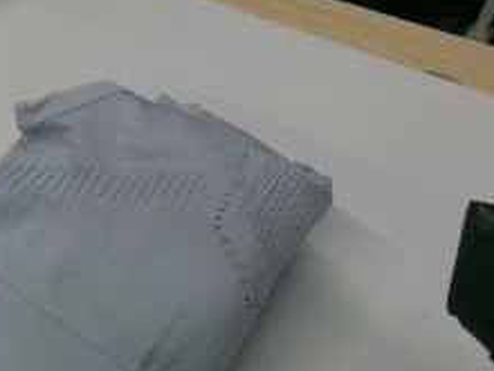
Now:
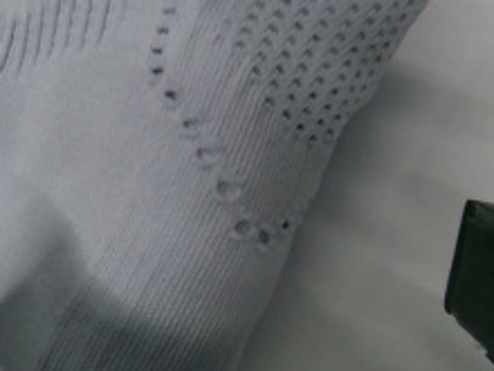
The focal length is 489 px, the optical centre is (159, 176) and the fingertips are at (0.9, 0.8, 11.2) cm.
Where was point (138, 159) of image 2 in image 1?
[203, 263]
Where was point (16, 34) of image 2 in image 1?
[125, 183]
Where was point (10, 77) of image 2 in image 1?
[117, 205]
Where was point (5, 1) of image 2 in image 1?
[121, 164]
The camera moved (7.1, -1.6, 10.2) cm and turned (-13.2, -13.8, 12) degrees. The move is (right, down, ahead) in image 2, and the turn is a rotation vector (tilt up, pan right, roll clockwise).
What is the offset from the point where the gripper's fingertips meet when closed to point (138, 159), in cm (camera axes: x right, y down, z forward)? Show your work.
Same point in image 1: (203, 263)
Lens distortion: small
Corrected for the turn = (203, 263) rotated by (13.2, 13.8, -12) degrees = (331, 127)
Parallax in x = 331 - 138 = 193 px
Pixels from centre = 331 - 159 = 172 px
Depth = (focal length * move right - pixels from centre * move ahead) / parallax = (489 * 7.1 - 172 * 10.2) / 193 = (3471.9 - 1754.4) / 193 = 1717.5 / 193 = 8.9 cm
Right of the camera = (x - centre x) * depth / focal length = (138 - 159) * 8.9 / 489 = -0.4 cm
Down from the camera = (y - centre y) * depth / focal length = (159 - 176) * 8.9 / 489 = -0.3 cm
From the fingertips = (right, down, depth) - fingertips = (-0.4, -0.3, 8.9) - (0.9, 0.8, 11.2) = (-1.3, -1.1, -2.3) cm
Between the fingers? maybe
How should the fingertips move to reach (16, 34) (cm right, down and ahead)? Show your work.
Same point in image 1: (125, 183)
Lens distortion: small
Corrected for the turn = (125, 183) rotated by (13.2, 13.8, -12) degrees = (234, 63)
Parallax in x = 234 - 16 = 218 px
Pixels from centre = 234 - 159 = 75 px
Depth = (focal length * move right - pixels from centre * move ahead) / parallax = (489 * 7.1 - 75 * 10.2) / 218 = (3471.9 - 765) / 218 = 2706.9 / 218 = 12.4 cm
Right of the camera = (x - centre x) * depth / focal length = (16 - 159) * 12.4 / 489 = -3.6 cm
Down from the camera = (y - centre y) * depth / focal length = (34 - 176) * 12.4 / 489 = -3.6 cm
From the fingertips = (right, down, depth) - fingertips = (-3.6, -3.6, 12.4) - (0.9, 0.8, 11.2) = (-4.5, -4.4, 1.2) cm
Between the fingers? no
